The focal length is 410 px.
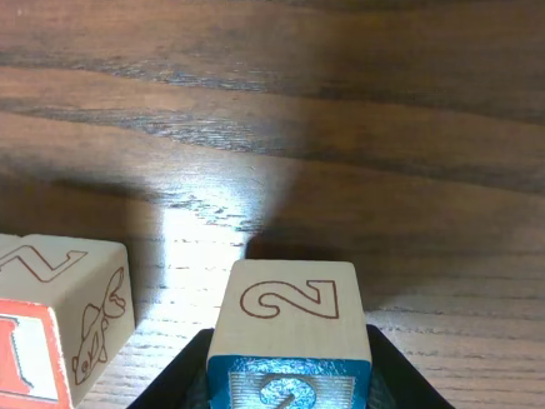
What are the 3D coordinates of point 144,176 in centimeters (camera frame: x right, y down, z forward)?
(-3.2, -0.7, 10.2)

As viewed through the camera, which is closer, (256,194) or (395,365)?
(395,365)

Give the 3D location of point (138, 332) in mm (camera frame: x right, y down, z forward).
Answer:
(-39, 37, 118)

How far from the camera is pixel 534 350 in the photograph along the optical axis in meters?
0.100

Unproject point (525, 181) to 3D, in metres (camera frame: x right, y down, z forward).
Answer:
(0.056, -0.005, 0.087)

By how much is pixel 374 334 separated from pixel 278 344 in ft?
0.079

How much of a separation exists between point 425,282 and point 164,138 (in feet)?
0.238

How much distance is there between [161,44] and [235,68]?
17mm

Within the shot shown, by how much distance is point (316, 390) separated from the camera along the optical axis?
7.4 cm

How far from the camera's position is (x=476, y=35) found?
0.263 feet

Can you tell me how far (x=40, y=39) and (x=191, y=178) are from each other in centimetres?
4.7

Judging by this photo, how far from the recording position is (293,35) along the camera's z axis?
8.6cm

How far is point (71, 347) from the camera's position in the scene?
88 mm

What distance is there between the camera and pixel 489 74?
82 millimetres

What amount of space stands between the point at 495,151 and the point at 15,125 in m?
0.114

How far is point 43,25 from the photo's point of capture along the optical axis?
9.4cm

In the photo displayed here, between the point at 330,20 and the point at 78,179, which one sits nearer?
the point at 330,20

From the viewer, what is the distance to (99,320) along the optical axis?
9.8 cm

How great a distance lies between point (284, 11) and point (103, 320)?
0.083 m

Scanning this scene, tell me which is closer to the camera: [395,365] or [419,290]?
[395,365]

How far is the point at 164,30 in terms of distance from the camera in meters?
0.090
